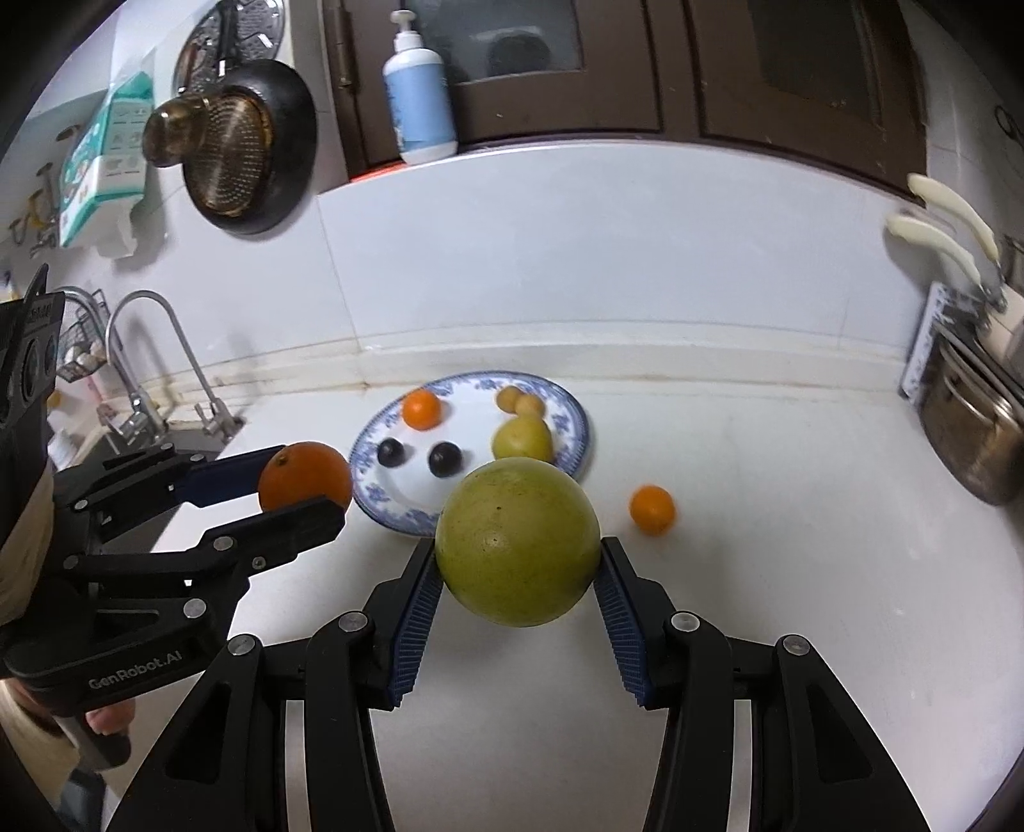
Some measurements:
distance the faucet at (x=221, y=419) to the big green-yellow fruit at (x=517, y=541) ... 0.544 metres
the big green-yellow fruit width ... 0.045 metres
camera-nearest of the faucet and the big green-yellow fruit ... the big green-yellow fruit
